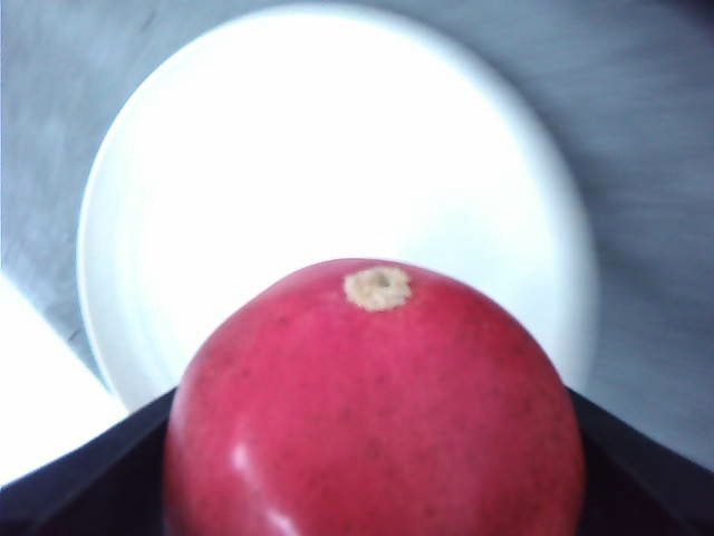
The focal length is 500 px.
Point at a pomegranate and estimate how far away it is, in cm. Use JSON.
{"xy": [374, 414], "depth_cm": 6.5}
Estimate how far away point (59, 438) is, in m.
0.265
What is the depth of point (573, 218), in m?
0.187
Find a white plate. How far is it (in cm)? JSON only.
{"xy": [336, 146], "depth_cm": 20.3}
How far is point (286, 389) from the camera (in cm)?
6.8
